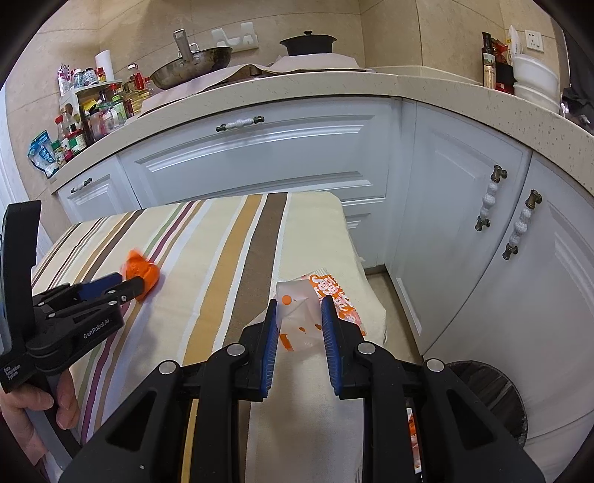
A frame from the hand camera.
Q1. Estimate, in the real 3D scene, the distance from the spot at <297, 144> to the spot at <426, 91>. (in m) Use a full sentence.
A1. The distance of the spot at <297, 144> from the spot at <426, 91> is about 0.337 metres.

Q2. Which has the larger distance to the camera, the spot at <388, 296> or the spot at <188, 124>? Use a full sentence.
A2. Between the spot at <388, 296> and the spot at <188, 124>, the one lying at greater depth is the spot at <388, 296>.

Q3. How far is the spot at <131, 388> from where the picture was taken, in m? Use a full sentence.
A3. From the viewpoint of this photo, the spot at <131, 388> is 0.123 metres away.

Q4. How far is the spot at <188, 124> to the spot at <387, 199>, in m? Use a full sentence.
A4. The estimated distance from the spot at <387, 199> to the spot at <188, 124> is 0.606 metres.

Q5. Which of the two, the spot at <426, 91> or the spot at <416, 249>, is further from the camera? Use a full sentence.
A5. Comparing the spot at <416, 249> and the spot at <426, 91>, the more distant object is the spot at <416, 249>.

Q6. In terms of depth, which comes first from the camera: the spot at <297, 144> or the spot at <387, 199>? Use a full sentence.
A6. Looking at the spot at <297, 144> and the spot at <387, 199>, the camera sits closer to the spot at <297, 144>.

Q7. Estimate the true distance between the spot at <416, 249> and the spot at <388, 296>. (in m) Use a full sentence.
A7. The segment joining the spot at <416, 249> and the spot at <388, 296> has a length of 0.324 metres.

